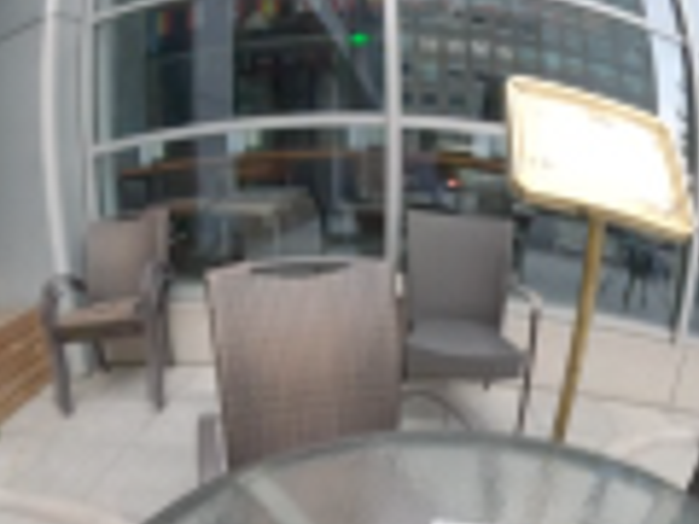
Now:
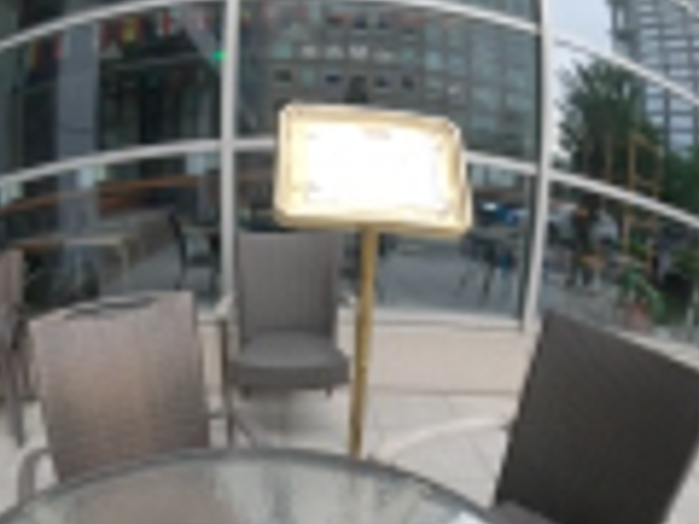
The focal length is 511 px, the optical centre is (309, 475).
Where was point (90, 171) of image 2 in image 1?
[240, 136]
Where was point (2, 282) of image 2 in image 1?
[147, 240]
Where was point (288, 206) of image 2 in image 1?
[526, 180]
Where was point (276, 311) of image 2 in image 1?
[444, 296]
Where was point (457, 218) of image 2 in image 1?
[679, 219]
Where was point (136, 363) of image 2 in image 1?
[326, 331]
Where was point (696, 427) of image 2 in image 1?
out of view
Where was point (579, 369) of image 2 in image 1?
out of view
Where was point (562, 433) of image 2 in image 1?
out of view
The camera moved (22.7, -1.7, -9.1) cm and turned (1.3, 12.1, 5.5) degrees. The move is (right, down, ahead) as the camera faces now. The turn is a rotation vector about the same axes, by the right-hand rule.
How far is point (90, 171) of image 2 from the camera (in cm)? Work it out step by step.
Match in image 1: (240, 136)
Lens distortion: too large to triangulate
Estimated depth ≈ 237.5 cm
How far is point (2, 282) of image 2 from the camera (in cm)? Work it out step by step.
Match in image 1: (147, 240)
Lens distortion: too large to triangulate
Estimated depth ≈ 238.7 cm
